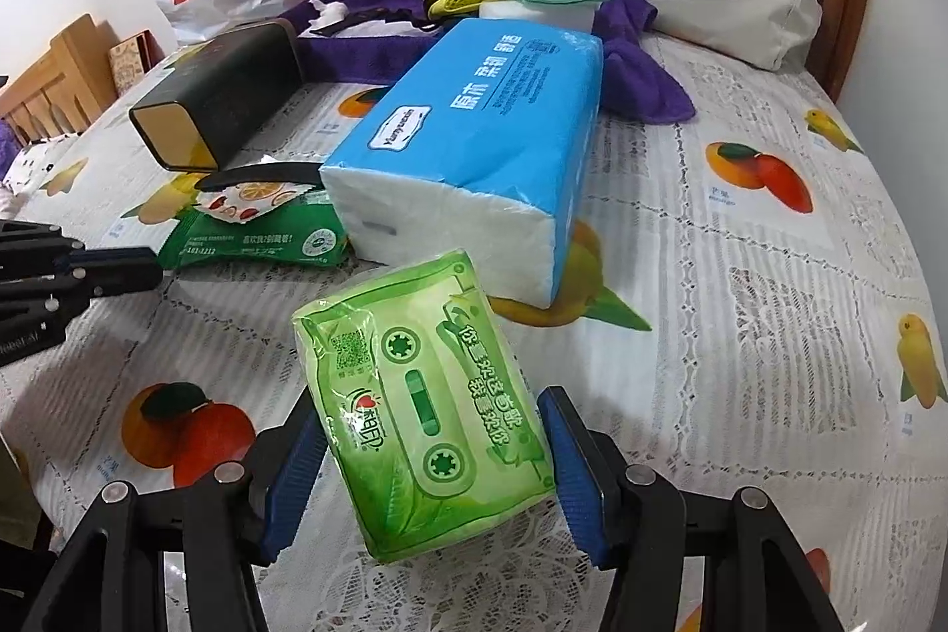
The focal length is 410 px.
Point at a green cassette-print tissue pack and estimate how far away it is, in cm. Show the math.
Position in the image: (427, 421)
Endpoints: (329, 442), (518, 371)
Apparent span = sqrt((518 - 329)^2 + (442 - 371)^2) = 202 px
Actual span ≈ 5.1 cm
Depth = focal length * actual span / apparent span = 410 * 5.1 / 202 = 10.4 cm
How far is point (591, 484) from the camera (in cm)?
7.3
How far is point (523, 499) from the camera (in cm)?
9.0
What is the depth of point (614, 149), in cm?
21.1
